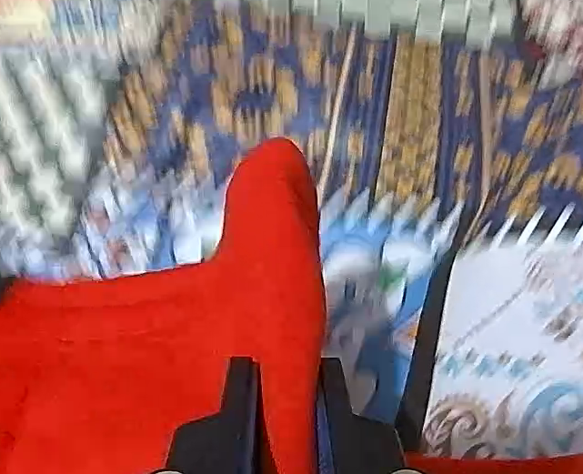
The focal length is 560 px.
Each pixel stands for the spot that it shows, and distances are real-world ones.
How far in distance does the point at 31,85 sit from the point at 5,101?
0.02 meters

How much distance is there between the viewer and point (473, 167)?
236 millimetres

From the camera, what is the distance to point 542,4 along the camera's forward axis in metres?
0.29

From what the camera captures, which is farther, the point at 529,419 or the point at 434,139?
the point at 434,139

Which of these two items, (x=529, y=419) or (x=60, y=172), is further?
(x=60, y=172)

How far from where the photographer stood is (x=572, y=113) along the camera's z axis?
0.21 metres

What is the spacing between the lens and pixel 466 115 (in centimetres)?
25.2

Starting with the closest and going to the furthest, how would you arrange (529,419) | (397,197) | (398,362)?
(529,419) → (398,362) → (397,197)

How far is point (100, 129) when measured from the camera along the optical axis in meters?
0.26

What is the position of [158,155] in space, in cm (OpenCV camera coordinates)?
(-6.3, -3.9, 25.9)

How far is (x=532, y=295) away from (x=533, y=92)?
134 mm

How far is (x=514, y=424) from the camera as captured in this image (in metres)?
0.14

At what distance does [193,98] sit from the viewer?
0.872 ft

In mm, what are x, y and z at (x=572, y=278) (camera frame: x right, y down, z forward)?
(88, 13, 159)

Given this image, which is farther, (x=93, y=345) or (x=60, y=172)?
(x=60, y=172)

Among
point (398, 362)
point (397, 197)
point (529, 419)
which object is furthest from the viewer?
point (397, 197)

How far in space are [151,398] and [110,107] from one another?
0.16 m

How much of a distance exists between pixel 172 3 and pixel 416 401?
241 millimetres

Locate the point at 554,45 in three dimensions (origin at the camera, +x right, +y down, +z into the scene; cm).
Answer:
(14.5, -10.5, 27.1)

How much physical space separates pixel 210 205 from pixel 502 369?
149mm

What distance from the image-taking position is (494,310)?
164mm

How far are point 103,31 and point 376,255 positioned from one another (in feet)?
0.61

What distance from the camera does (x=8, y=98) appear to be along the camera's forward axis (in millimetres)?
264
